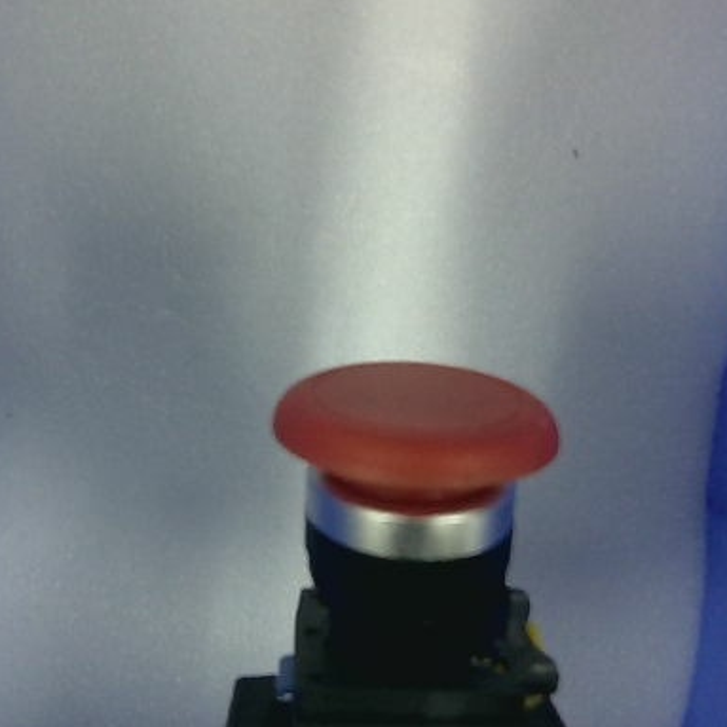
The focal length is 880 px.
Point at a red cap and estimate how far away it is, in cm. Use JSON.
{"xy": [428, 437], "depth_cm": 11.9}
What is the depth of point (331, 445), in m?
0.122
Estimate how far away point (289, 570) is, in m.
0.202
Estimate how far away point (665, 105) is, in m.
0.184
